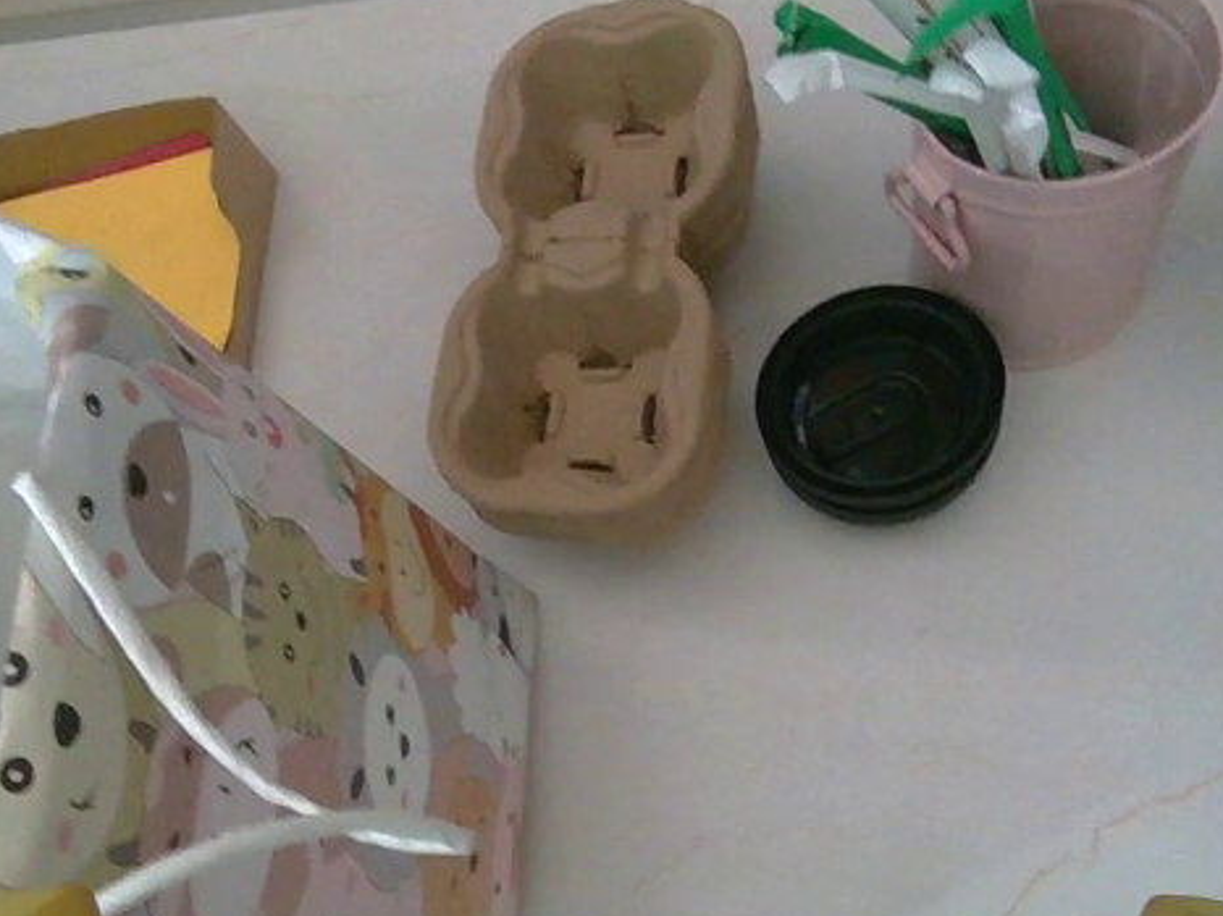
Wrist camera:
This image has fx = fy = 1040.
Question: If you scanned the image starting at its left edge, which would you reach last, the black round lid or the white handle?
Answer: the black round lid

Question: If a horizontal line swept up the image from its bottom edge, which would it touch first, the white handle or the black round lid?
Answer: the white handle

Question: From the camera's viewpoint, should the black round lid be moved right or left to close the sideways gap to the white handle?
Answer: left

